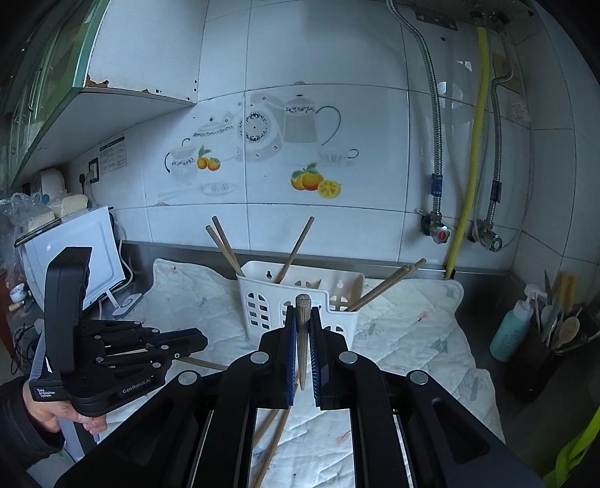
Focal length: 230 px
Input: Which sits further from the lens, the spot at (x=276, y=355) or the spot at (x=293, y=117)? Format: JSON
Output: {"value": "spot at (x=293, y=117)"}
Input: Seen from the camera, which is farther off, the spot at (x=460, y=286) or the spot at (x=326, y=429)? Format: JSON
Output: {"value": "spot at (x=460, y=286)"}
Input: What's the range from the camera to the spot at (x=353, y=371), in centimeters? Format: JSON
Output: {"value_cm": 7.0}
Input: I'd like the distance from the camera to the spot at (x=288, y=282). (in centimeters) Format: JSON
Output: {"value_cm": 39.1}
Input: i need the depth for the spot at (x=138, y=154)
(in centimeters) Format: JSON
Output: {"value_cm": 48.5}
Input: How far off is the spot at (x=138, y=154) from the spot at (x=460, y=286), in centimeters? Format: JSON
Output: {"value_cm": 88.0}
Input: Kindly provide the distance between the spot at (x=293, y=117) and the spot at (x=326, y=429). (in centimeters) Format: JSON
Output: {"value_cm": 52.4}
